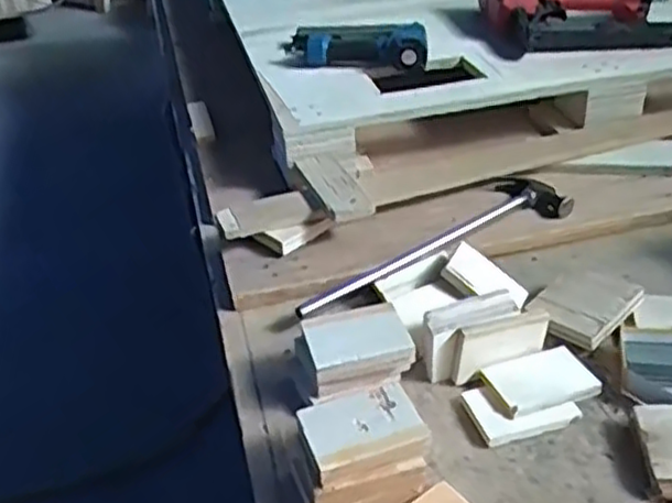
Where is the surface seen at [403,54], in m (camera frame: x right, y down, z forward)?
(0.091, -0.263, 1.037)

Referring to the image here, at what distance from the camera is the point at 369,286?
0.810 m

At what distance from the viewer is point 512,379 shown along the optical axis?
68.6 centimetres

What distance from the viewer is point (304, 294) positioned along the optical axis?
31.95 inches

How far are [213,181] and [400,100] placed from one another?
0.264m

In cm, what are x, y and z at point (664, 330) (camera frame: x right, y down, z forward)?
(31.4, 7.6, 72.2)

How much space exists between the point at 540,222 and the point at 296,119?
323 mm

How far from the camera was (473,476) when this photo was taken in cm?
62.9

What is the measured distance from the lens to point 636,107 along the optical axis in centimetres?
103.1

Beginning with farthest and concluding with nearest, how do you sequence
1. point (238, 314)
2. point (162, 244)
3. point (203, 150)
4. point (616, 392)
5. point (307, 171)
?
point (162, 244) → point (203, 150) → point (307, 171) → point (238, 314) → point (616, 392)

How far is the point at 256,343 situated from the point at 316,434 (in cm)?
20.0

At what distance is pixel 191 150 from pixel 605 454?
73.5 cm

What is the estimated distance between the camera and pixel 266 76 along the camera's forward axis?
3.520ft

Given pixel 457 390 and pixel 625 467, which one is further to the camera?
pixel 457 390

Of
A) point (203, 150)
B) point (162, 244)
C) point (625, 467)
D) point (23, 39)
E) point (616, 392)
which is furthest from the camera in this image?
point (23, 39)

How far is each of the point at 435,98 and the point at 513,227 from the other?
0.219m

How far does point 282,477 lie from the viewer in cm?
64.9

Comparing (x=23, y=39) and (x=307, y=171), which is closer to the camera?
(x=307, y=171)

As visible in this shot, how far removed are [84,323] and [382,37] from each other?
108.1 centimetres

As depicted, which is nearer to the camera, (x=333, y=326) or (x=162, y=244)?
(x=333, y=326)

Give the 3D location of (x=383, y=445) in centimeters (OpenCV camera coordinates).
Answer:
(3.7, 14.8, 58.7)

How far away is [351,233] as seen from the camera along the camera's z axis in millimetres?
874

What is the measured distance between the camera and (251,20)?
121.3cm
